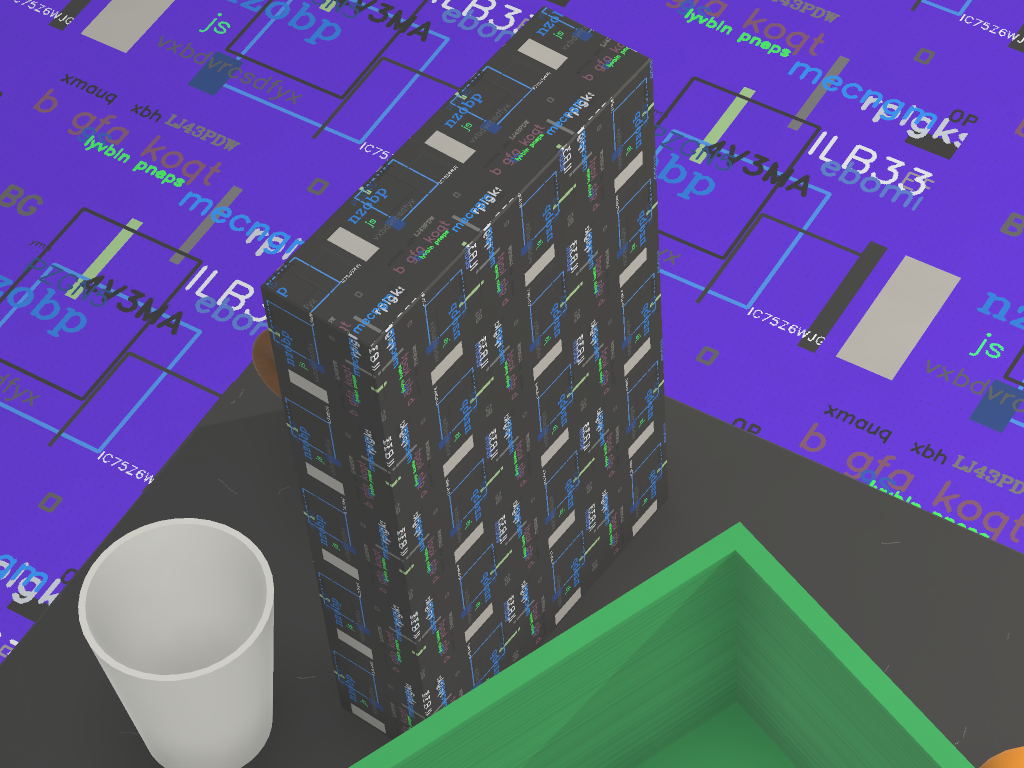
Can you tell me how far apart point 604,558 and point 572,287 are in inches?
7.95

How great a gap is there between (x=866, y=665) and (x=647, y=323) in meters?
0.186

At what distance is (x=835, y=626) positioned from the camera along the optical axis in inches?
50.16

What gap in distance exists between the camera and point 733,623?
1342 mm

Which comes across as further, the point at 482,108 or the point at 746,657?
the point at 746,657

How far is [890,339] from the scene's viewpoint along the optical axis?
2.650m

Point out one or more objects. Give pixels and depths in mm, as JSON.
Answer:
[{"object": "cup", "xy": [186, 625], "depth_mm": 1398}]

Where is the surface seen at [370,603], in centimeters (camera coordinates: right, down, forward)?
(-5.9, 9.1, 130.9)

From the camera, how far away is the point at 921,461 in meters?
2.569

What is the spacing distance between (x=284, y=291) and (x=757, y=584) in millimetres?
254

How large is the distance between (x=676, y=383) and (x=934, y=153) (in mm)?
341

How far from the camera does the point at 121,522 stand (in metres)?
1.478

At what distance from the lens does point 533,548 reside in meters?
1.362

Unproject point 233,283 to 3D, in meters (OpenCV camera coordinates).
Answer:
(-0.242, -0.087, 2.732)

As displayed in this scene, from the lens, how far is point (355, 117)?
2845mm

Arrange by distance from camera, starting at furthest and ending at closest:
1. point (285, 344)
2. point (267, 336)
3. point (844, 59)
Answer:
point (844, 59) > point (267, 336) > point (285, 344)

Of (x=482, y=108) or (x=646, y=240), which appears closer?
(x=482, y=108)

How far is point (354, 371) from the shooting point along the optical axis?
3.853ft
